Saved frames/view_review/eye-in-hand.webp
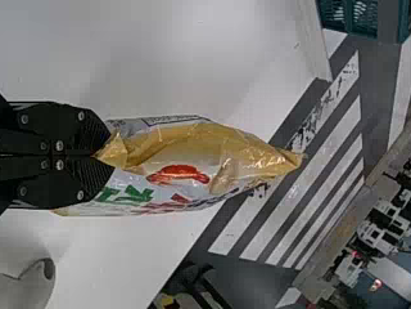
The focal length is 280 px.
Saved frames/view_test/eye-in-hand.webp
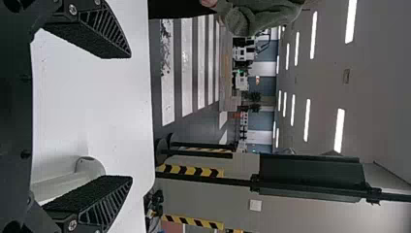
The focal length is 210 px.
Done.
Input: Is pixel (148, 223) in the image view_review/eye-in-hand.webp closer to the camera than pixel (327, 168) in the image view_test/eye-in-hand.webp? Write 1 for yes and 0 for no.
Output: 1
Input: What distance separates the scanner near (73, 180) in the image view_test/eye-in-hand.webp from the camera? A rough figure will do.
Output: 0.4 m
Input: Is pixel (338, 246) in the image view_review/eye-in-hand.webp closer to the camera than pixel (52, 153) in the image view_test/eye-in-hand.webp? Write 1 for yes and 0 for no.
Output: 0
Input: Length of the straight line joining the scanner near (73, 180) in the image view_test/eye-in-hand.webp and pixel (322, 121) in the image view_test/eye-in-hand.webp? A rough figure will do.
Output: 5.3 m
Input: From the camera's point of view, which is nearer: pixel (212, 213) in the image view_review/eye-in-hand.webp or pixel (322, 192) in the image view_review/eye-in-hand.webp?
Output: pixel (212, 213) in the image view_review/eye-in-hand.webp
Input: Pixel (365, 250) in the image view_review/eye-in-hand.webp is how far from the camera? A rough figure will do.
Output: 8.7 m
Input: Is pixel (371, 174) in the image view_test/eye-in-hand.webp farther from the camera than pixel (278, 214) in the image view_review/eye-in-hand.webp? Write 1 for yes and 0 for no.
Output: 0
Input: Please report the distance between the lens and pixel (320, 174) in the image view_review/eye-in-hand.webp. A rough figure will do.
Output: 3.6 m
